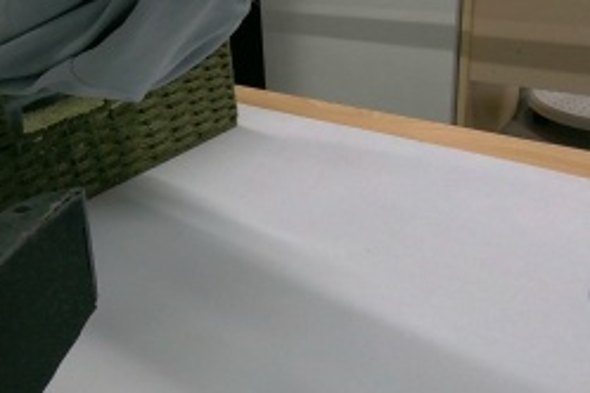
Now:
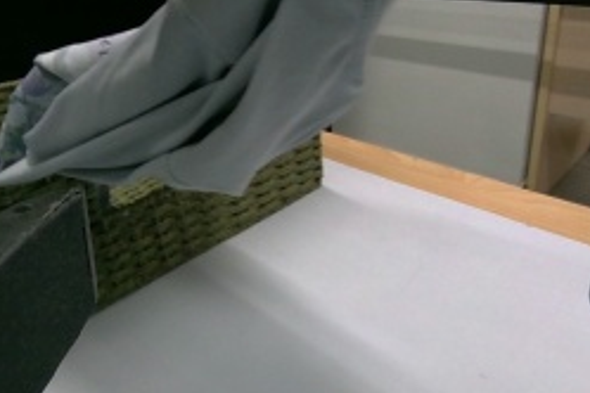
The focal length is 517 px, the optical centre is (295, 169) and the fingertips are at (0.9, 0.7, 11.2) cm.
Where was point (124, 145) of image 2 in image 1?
[29, 52]
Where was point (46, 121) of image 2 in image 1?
out of view
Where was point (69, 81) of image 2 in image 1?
out of view
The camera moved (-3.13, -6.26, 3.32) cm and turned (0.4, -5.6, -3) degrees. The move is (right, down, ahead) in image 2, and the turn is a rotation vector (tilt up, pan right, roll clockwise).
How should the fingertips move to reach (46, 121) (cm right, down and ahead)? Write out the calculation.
In image 1: out of view, so can't triangulate
Depth ≈ 26.8 cm
Right of the camera = (x - centre x) * depth / focal length = (46 - 295) * 26.8 / 517 = -12.9 cm
Down from the camera = (y - centre y) * depth / focal length = (121 - 169) * 26.8 / 517 = -2.5 cm
Offset = (right, down, depth) - fingertips = (-12.9, -2.5, 26.8) - (0.9, 0.7, 11.2) = (-13.8, -3.2, 15.6) cm
If I closed now, would that point be between the fingertips? no
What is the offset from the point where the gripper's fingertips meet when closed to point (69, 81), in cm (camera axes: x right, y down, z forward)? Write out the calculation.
In image 1: out of view, so can't triangulate
Depth ≈ 28.8 cm
Right of the camera = (x - centre x) * depth / focal length = (69 - 295) * 28.8 / 517 = -12.6 cm
Down from the camera = (y - centre y) * depth / focal length = (81 - 169) * 28.8 / 517 = -4.9 cm
Offset = (right, down, depth) - fingertips = (-12.6, -4.9, 28.8) - (0.9, 0.7, 11.2) = (-13.5, -5.6, 17.6) cm
If I closed now, would that point be between the fingertips? no
